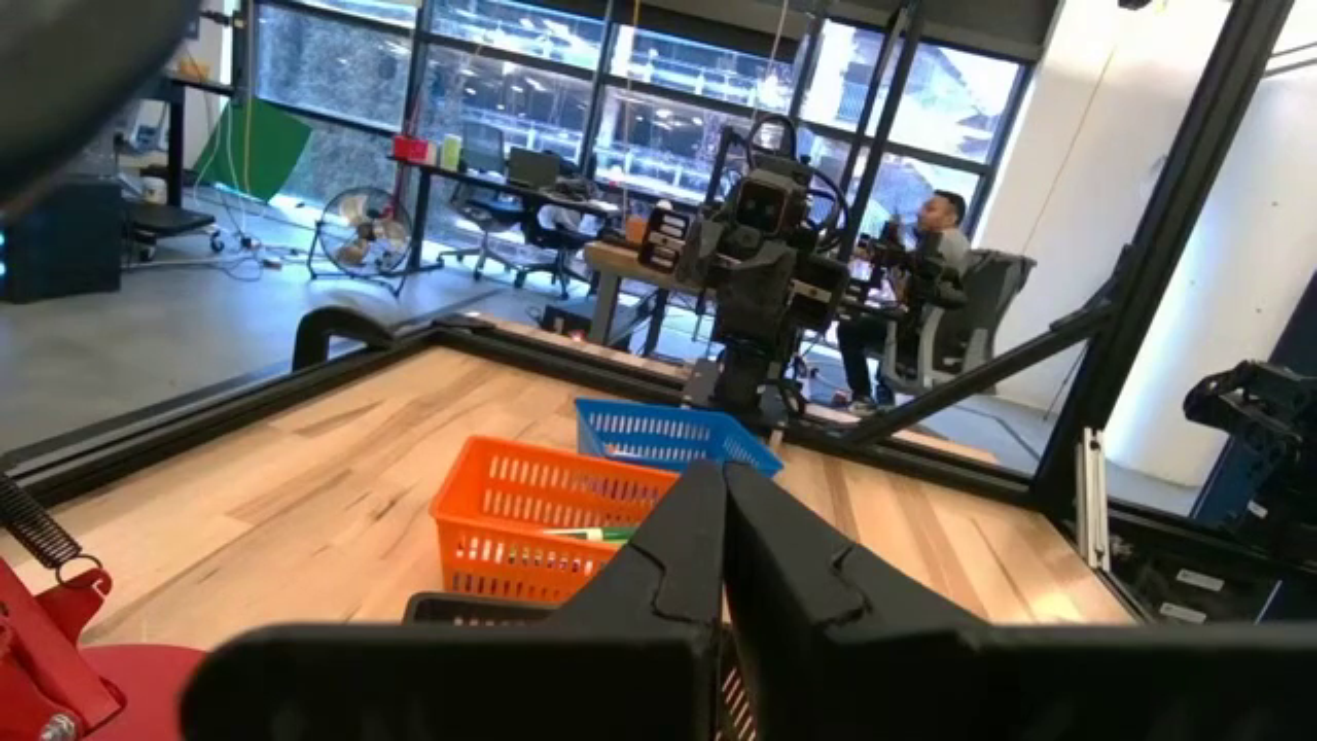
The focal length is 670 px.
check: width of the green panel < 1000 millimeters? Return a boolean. True
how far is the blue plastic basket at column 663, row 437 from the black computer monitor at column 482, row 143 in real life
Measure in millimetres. They're about 3929 millimeters apart.
